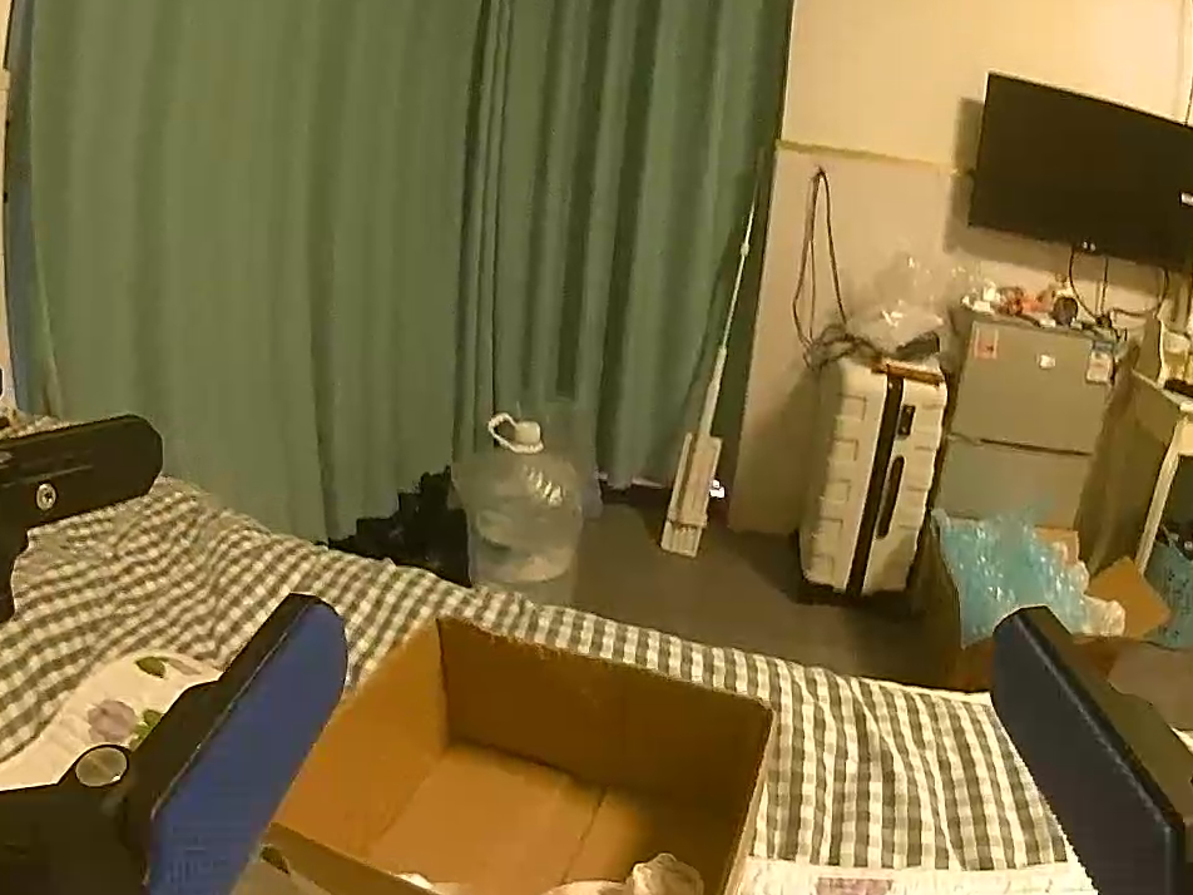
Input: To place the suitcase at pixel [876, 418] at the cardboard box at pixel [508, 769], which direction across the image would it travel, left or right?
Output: left
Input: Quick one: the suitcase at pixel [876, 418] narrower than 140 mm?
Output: nope
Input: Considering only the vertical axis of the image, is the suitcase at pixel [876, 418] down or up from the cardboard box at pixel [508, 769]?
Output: up
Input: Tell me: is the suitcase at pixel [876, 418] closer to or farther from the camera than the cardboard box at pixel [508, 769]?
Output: farther
